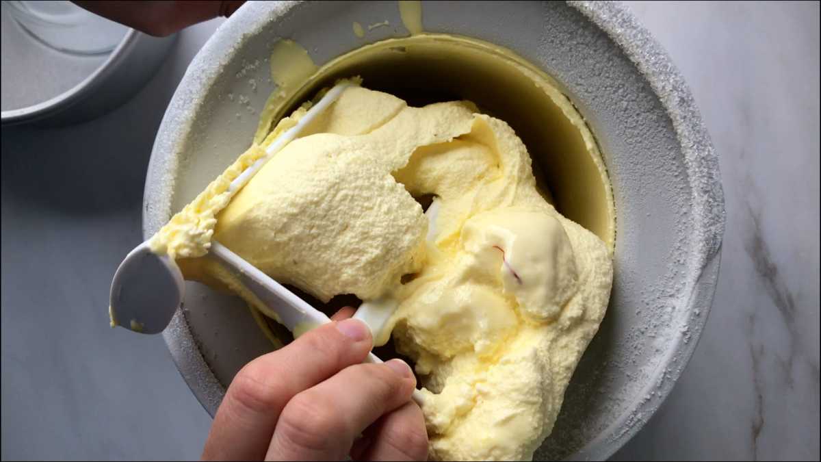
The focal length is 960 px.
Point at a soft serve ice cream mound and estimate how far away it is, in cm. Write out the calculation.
Location: (434, 264)
Opposite edges: (253, 146), (578, 359)
Size in pixels = √((578 - 253)² + (359 - 146)²) = 389 px
Physical size ≈ 15.0 cm
Depth = focal length · physical size / size in pixels = 960 · 15.0 / 389 = 37.0 cm
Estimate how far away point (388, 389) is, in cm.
33.6
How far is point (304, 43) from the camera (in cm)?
38.3
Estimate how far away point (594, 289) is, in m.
0.380
